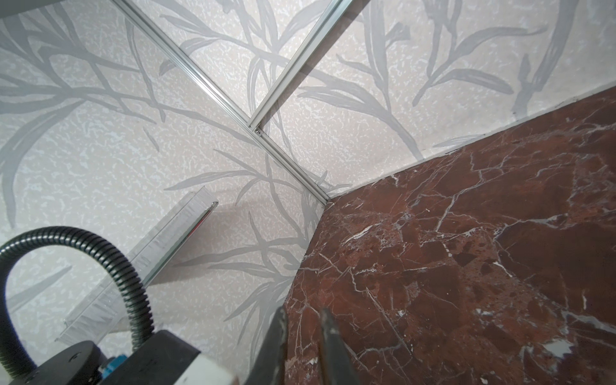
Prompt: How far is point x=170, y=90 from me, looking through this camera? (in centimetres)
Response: About 67.4cm

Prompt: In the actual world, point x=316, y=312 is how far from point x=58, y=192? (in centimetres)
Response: About 63.6cm

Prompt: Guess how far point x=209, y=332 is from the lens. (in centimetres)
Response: About 57.8cm

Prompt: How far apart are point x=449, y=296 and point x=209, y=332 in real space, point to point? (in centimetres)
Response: About 56.6cm

